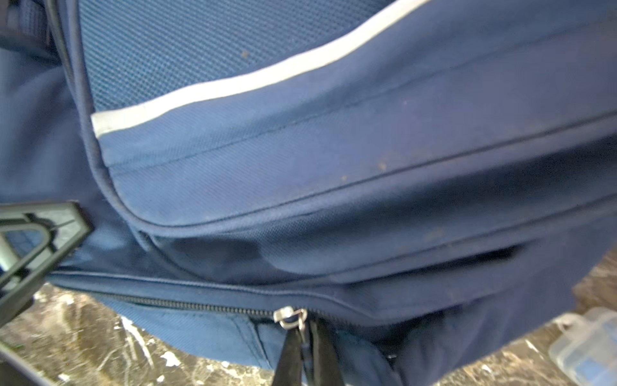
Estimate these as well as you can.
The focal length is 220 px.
Input: Which sits further from the lens, the spot at <166, 204> or the spot at <167, 363>?
Output: That would be the spot at <167, 363>.
Input: Give me the range from the camera to the spot at <520, 363>.
Output: About 13.1 cm from the camera.
Input: How far is the spot at <492, 43> from me, looking through this camera?
Output: The spot at <492, 43> sits about 6.0 cm away.
Input: What's the camera's distance to the spot at <78, 285>?
Output: Close to 10.8 cm.
Input: If I drew a straight line from the spot at <166, 204> to the spot at <167, 363>, how long would it be?
Output: About 20.6 cm.
Input: From this vantage point, how far off is the spot at <314, 104>?
Output: It's 7.0 cm away.
Input: What depth would a depth sensor at the camera report for the spot at <538, 52>?
Output: Depth: 5.9 cm.
Input: How far would I have to move to get from the spot at <314, 104> to the spot at <538, 52> in a straight line?
Output: Somewhere around 6.2 cm.
